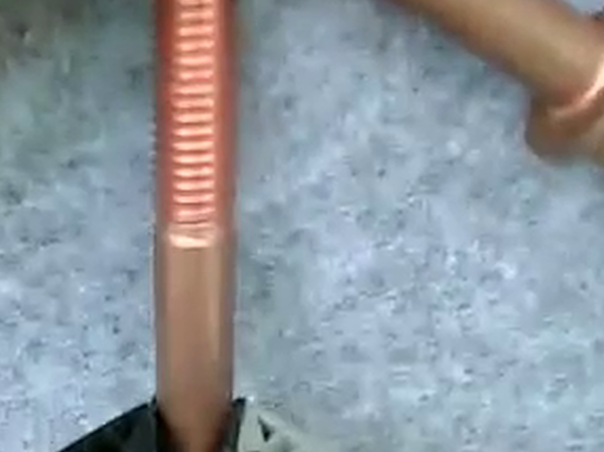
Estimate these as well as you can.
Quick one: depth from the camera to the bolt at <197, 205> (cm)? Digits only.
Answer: 10.6
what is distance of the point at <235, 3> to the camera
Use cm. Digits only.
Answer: 10.2
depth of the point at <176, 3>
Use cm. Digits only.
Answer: 9.9
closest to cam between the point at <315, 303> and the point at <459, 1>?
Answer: point at <459, 1>
